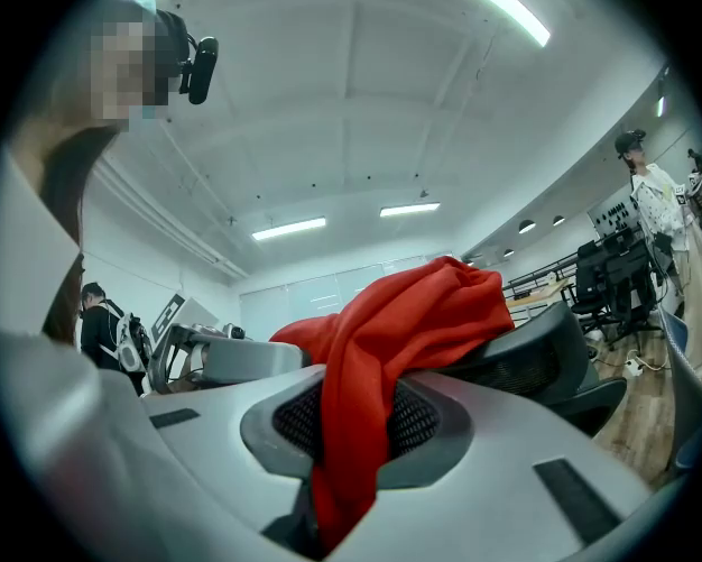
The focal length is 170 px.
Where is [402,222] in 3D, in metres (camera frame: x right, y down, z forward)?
(1.312, -1.507, 4.114)

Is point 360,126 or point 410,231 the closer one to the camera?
point 360,126

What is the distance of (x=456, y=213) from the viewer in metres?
3.833

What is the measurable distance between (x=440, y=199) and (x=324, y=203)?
2.877m

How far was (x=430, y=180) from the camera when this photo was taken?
9.763 feet

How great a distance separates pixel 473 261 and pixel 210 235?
8071mm

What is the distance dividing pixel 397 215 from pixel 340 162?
2.015 meters

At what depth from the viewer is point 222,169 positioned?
2.097 m

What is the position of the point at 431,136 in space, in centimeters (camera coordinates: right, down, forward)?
(142.3, -260.6, 229.1)

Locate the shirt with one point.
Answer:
[421,305]

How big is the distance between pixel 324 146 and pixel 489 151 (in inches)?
129.31

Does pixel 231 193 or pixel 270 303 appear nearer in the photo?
pixel 231 193

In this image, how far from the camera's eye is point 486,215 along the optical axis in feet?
9.851

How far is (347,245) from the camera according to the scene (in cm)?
407.3

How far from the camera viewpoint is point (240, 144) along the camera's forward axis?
183.9 cm

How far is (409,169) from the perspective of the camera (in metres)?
3.011

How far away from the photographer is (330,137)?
2.156 meters
